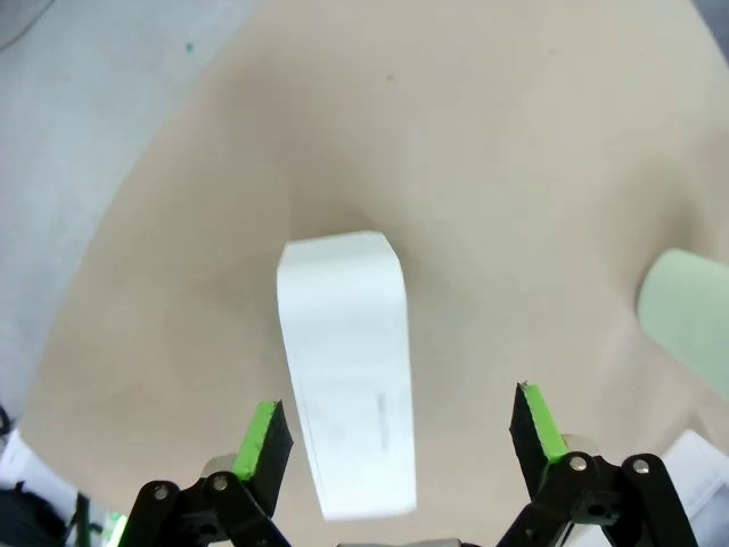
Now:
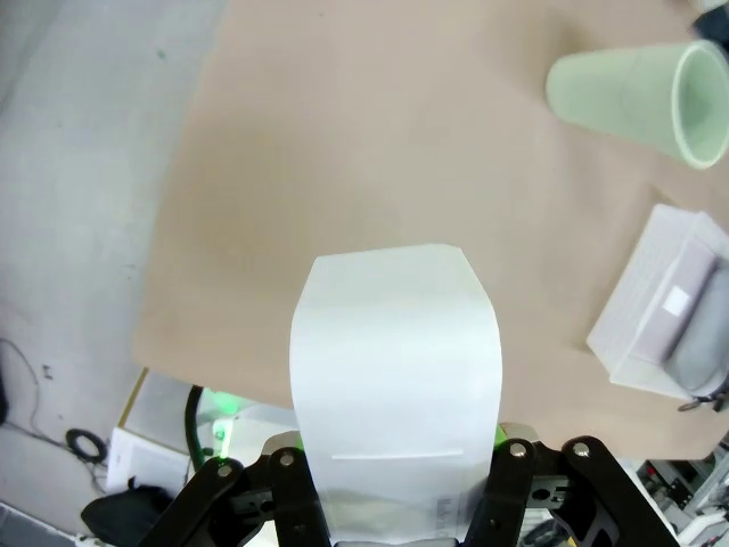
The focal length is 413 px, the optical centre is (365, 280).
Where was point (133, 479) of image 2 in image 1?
[23, 483]
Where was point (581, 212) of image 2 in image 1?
[610, 436]
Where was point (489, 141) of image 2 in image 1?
[547, 343]
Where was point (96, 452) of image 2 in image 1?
[1, 425]
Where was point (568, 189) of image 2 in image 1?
[609, 411]
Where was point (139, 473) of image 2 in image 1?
[30, 480]
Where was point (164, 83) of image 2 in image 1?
[181, 81]
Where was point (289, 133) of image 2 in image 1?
[280, 256]
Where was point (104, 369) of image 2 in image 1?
[28, 352]
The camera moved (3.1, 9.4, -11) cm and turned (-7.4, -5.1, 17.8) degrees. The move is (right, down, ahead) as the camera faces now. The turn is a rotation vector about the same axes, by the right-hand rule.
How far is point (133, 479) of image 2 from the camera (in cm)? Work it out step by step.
In image 1: (23, 483)
Lens distortion: too large to triangulate
Depth ≈ 96.2 cm
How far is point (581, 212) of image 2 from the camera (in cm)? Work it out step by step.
In image 1: (610, 436)
Lens distortion: too large to triangulate
Depth ≈ 39.0 cm
